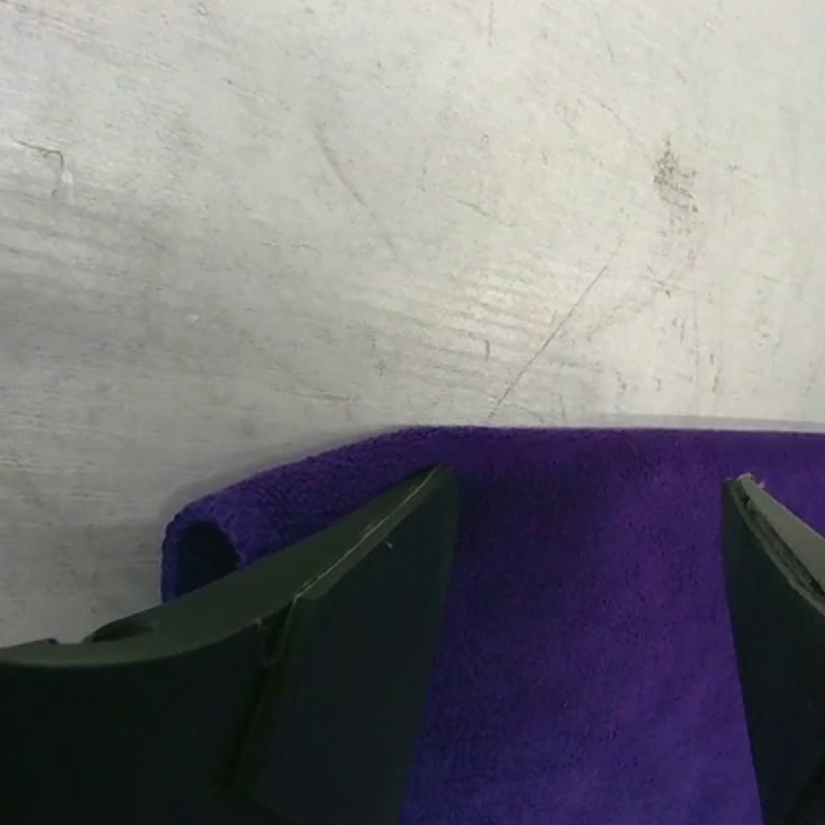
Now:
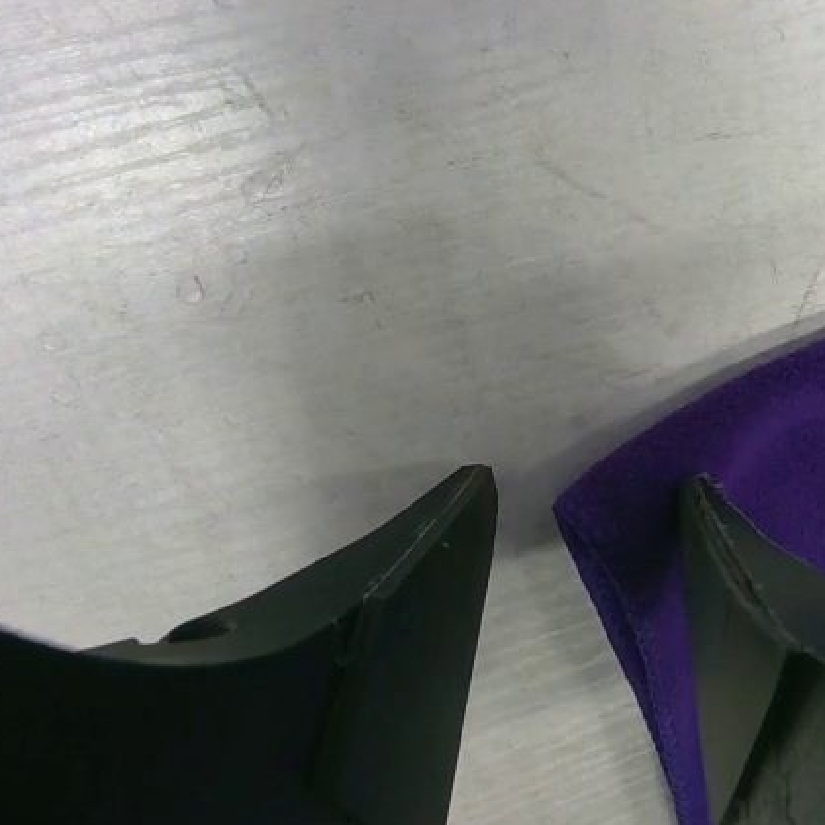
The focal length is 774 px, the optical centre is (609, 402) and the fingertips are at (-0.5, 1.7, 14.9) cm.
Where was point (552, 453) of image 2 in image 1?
[199, 456]
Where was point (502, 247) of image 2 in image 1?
[243, 193]
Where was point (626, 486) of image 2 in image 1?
[297, 495]
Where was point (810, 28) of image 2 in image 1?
[566, 168]
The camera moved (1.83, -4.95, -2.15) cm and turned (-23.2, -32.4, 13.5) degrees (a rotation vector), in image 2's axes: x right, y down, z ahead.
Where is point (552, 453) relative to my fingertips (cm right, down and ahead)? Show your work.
Match in image 1: (199, 456)
Lens distortion: small
Without the rotation = (199, 456) rotated by (23.2, 32.4, -13.5) degrees = (651, 178)
Parallax in y = 178 - 453 = -275 px
Pixels from centre = 178 - 402 = -224 px
Depth = (focal length * move down - pixels from centre * move ahead) / parallax = (774 * (-4.95) - (-224) * (-2.15)) / (-275) = (-3831.3 - 481.6) / (-275) = -4312.9 / (-275) = 15.7 cm
Right of the camera = (x - centre x) * depth / focal length = (552 - 609) * 15.7 / 774 = -1.2 cm
Down from the camera = (y - centre y) * depth / focal length = (453 - 402) * 15.7 / 774 = 1.0 cm
From the fingertips = (right, down, depth) - fingertips = (-1.2, 1.0, 15.7) - (-0.5, 1.7, 14.9) = (-0.7, -0.7, 0.8) cm
Is that point where the fingertips would close? maybe
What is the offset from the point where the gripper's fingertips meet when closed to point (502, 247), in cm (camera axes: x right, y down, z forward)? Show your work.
Match in image 1: (243, 193)
Lens distortion: small
Without the rotation = (243, 193) rotated by (23.2, 32.4, -13.5) degrees = (605, -106)
Parallax in y = -106 - 247 = -353 px
Pixels from centre = -106 - 402 = -508 px
Depth = (focal length * move down - pixels from centre * move ahead) / parallax = (774 * (-4.95) - (-508) * (-2.15)) / (-353) = (-3831.3 - 1092.2) / (-353) = -4923.5 / (-353) = 13.9 cm
Right of the camera = (x - centre x) * depth / focal length = (502 - 609) * 13.9 / 774 = -1.9 cm
Down from the camera = (y - centre y) * depth / focal length = (247 - 402) * 13.9 / 774 = -2.8 cm
From the fingertips = (right, down, depth) - fingertips = (-1.9, -2.8, 13.9) - (-0.5, 1.7, 14.9) = (-1.4, -4.5, -1.0) cm
Is that point where the fingertips would close? no
